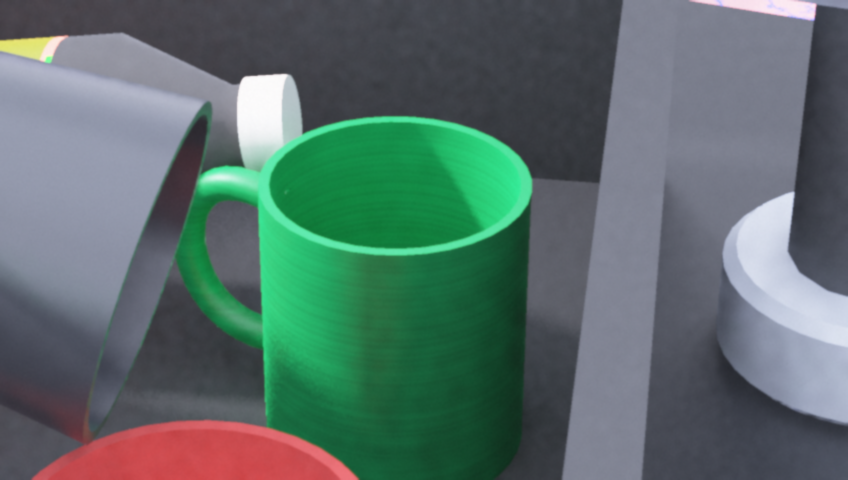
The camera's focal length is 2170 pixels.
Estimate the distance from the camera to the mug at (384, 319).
59 cm.
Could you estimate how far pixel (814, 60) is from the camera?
64 cm.
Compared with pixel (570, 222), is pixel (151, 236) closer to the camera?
Yes.
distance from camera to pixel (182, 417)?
66 cm.
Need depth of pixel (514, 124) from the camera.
77 cm.
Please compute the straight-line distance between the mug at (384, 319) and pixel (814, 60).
16 cm.
